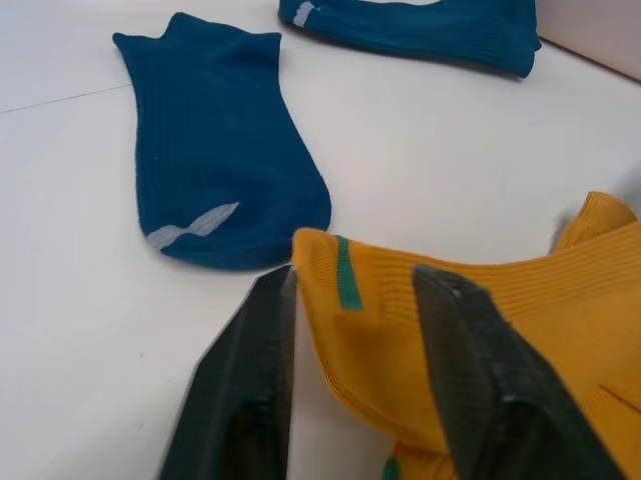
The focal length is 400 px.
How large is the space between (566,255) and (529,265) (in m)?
0.02

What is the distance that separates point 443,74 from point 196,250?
22.4cm

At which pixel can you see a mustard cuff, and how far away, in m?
(345,276), 0.130 m

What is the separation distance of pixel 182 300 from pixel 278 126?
10.7 centimetres

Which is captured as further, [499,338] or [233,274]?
[233,274]

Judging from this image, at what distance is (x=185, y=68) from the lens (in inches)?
8.97

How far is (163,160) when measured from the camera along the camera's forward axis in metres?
0.17

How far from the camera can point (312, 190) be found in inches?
6.66

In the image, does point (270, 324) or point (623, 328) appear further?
point (623, 328)

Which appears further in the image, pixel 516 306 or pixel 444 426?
pixel 516 306

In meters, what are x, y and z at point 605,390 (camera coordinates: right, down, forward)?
(0.093, 0.049, 0.124)

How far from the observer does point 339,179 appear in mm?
188

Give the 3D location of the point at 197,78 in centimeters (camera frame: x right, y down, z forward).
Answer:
(-6.8, -9.1, 22.3)

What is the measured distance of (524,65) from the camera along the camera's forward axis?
27.6 cm

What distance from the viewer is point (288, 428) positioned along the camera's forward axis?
69 millimetres

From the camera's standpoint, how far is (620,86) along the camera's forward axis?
301 mm

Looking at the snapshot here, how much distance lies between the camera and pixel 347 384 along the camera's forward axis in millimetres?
102

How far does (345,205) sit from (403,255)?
4.5 cm
